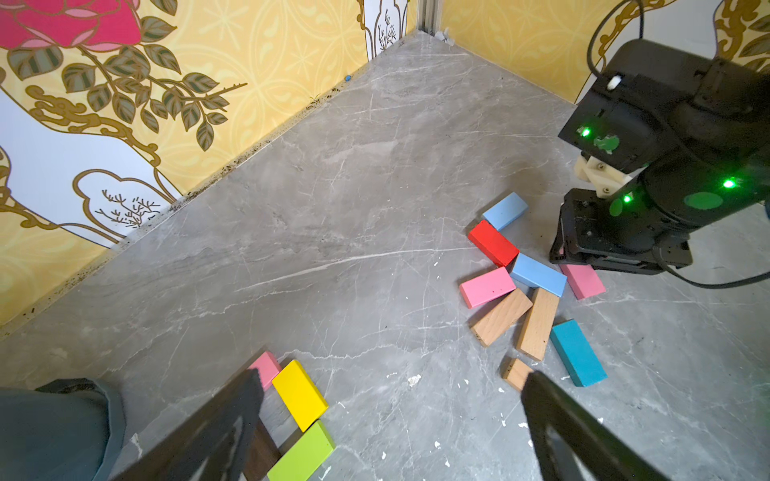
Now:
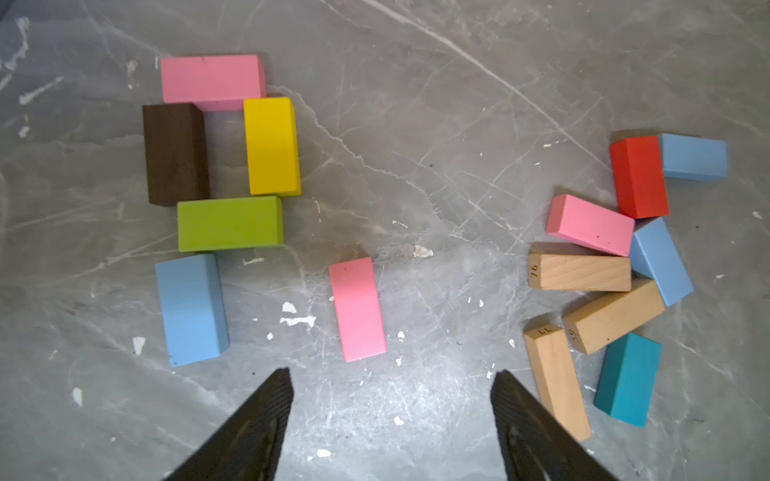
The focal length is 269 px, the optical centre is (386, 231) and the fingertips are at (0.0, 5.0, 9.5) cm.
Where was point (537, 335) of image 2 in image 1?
[507, 374]
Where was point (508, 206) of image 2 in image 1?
[440, 312]
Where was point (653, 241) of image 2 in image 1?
[523, 267]
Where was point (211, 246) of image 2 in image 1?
out of view
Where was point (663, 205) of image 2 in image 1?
[512, 246]
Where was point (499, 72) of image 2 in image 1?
[387, 250]
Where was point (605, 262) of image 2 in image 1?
[508, 300]
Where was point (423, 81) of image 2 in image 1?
[353, 287]
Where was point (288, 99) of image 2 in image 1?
[293, 359]
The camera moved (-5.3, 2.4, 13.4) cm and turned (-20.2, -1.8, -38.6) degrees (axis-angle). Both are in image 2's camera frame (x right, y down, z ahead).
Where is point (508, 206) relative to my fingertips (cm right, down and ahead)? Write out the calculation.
Match in image 1: (440, 312)
Lens distortion: small
Without the rotation = (440, 312) rotated by (20.2, 1.8, 38.6) degrees = (416, 239)
Disparity in x = 416 - 508 = -92 px
Pixels from centre = 416 - 386 = 30 px
Depth = (focal length * move right - pixels from centre * move ahead) / disparity = (269 * (-5.3) - 30 * 13.4) / (-92) = (-1425.7 - 402) / (-92) = -1827.7 / (-92) = 19.9 cm
Right of the camera ≈ 9.0 cm
Down from the camera ≈ -1.7 cm
From the fingertips = (right, down, depth) - fingertips = (9.0, -1.7, 19.9) - (0.0, 5.0, 9.5) = (9.0, -6.7, 10.4) cm
Would closing now pinch that exact spot? no
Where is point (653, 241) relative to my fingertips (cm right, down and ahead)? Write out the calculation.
Match in image 1: (523, 267)
Lens distortion: small
Without the rotation = (523, 267) rotated by (20.2, 1.8, 38.6) degrees = (506, 257)
Disparity in x = 506 - 653 = -147 px
Pixels from centre = 506 - 386 = 120 px
Depth = (focal length * move right - pixels from centre * move ahead) / disparity = (269 * (-5.3) - 120 * 13.4) / (-147) = (-1425.7 - 1608) / (-147) = -3033.7 / (-147) = 20.6 cm
Right of the camera = (x - centre x) * depth / focal length = (653 - 386) * 20.6 / 269 = 20.4 cm
Down from the camera = (y - centre y) * depth / focal length = (241 - 231) * 20.6 / 269 = 0.8 cm
From the fingertips = (right, down, depth) - fingertips = (20.4, 0.8, 20.6) - (0.0, 5.0, 9.5) = (20.4, -4.2, 11.1) cm
Would closing now pinch that exact spot? no
